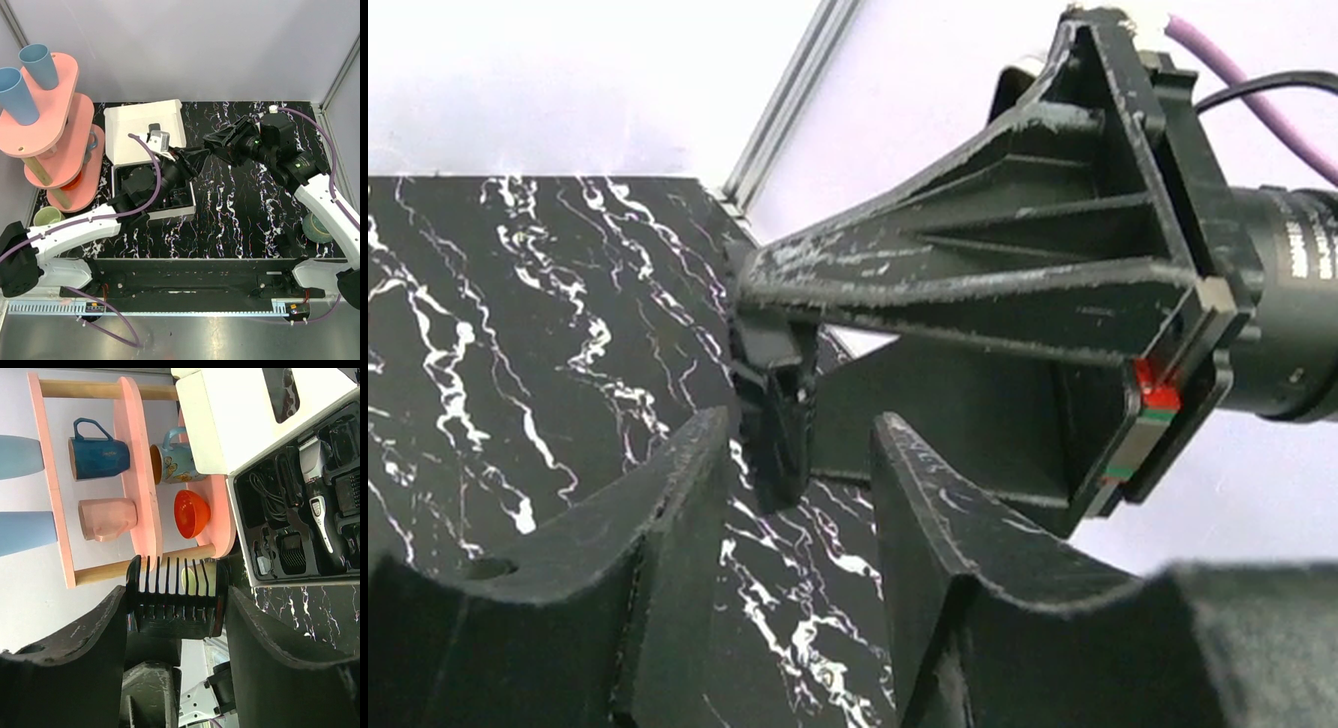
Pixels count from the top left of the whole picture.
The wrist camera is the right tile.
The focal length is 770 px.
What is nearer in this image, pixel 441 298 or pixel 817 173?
pixel 441 298

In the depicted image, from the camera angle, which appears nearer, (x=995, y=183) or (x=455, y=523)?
(x=995, y=183)

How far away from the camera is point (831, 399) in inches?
7.71

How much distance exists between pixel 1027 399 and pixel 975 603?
0.463 ft

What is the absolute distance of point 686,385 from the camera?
0.63 meters

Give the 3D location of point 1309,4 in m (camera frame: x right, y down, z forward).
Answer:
(0.334, -0.263, 0.570)

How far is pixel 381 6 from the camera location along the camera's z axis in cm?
51.5

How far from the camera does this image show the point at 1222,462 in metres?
0.67

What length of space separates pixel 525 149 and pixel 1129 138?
0.66 meters

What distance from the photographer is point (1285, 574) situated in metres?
0.04

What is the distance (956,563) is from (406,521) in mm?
444

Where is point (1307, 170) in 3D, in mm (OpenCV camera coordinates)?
(337, -143, 581)

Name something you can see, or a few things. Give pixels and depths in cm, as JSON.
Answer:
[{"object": "comb", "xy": [772, 425], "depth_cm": 16.7}]

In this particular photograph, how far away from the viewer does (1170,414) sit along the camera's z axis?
0.17 metres

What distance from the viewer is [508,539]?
0.46 meters

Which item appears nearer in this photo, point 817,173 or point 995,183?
point 995,183

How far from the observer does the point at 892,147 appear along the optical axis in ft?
2.63

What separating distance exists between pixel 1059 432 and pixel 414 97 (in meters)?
0.60
